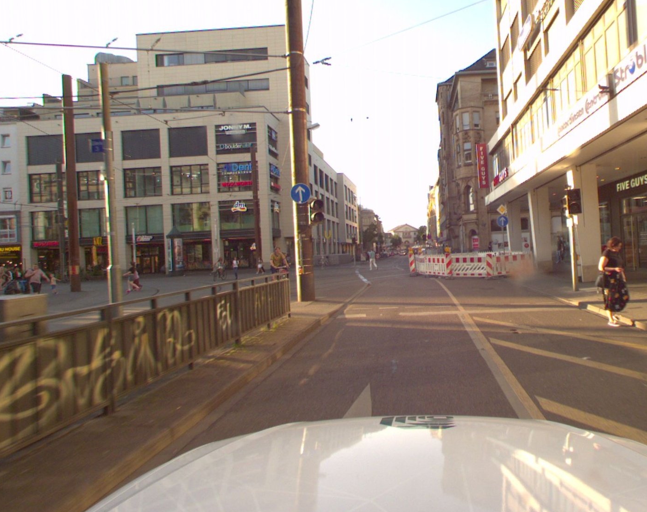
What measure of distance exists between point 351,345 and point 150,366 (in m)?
3.14

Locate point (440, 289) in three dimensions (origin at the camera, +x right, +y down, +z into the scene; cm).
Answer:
(429, 121, 1590)

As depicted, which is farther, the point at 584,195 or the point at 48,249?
the point at 48,249

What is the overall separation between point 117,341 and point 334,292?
12580 mm

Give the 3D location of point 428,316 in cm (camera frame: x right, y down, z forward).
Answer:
(235, 132, 976)

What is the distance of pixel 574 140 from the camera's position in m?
11.8

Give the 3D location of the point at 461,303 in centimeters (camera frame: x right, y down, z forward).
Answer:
(368, 125, 1148)

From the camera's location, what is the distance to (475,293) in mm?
13951

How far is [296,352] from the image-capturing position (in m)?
7.22

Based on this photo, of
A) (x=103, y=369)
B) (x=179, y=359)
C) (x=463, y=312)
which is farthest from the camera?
(x=463, y=312)

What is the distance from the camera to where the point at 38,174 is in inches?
2347

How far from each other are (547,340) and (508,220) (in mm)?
16943

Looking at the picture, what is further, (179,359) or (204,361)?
(204,361)

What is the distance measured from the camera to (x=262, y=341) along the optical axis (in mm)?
7539

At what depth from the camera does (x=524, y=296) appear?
40.2 ft

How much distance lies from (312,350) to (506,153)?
67.4ft

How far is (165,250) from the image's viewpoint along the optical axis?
56.3m

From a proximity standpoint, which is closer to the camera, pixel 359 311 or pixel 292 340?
pixel 292 340

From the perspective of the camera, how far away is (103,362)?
4.40 m

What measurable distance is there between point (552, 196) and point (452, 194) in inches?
1446

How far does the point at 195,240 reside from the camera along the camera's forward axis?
55349 mm

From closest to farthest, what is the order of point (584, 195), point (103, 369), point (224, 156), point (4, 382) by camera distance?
point (4, 382) < point (103, 369) < point (584, 195) < point (224, 156)

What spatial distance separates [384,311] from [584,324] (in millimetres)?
4604
